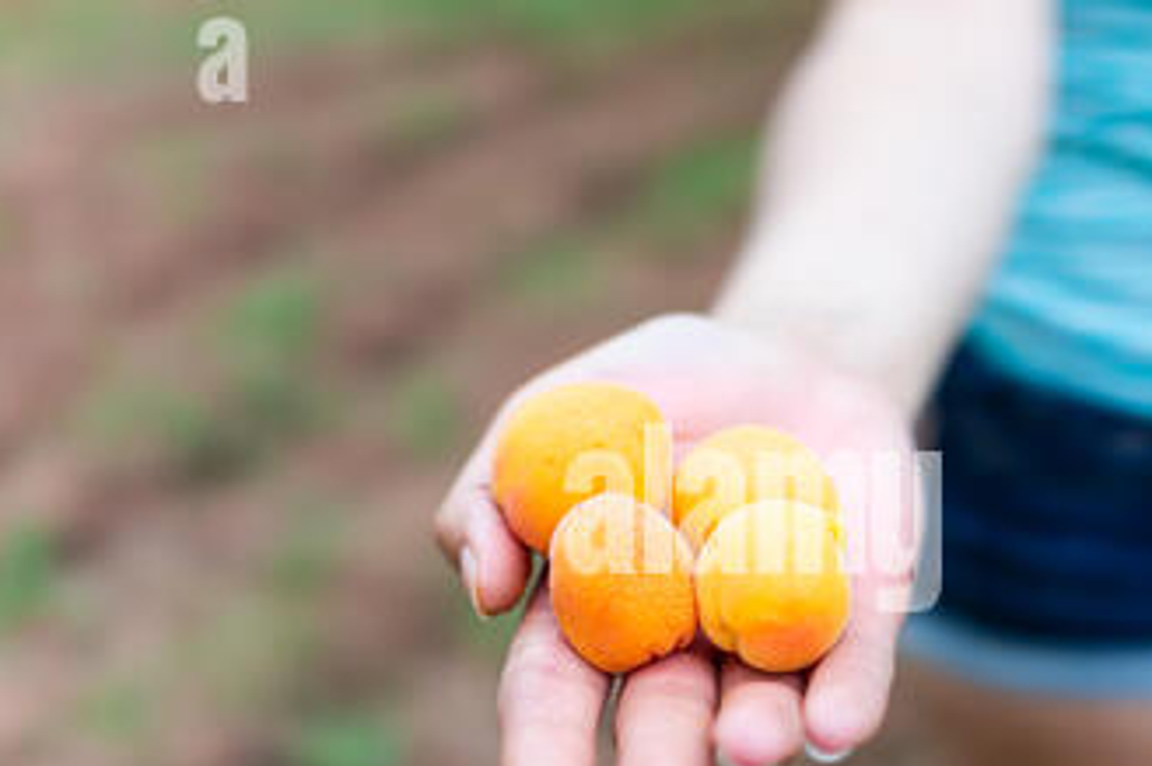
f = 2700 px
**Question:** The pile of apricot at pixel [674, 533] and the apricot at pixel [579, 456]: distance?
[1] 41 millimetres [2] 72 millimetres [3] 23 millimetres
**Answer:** [1] 41 millimetres

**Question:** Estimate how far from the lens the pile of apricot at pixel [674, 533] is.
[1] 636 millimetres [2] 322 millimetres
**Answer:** [1] 636 millimetres

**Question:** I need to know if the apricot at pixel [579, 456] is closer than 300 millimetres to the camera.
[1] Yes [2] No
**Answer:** [2] No

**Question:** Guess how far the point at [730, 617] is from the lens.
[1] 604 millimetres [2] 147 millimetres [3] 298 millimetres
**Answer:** [1] 604 millimetres

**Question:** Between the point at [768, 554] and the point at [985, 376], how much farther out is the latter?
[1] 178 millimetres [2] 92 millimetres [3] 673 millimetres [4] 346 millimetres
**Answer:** [1] 178 millimetres

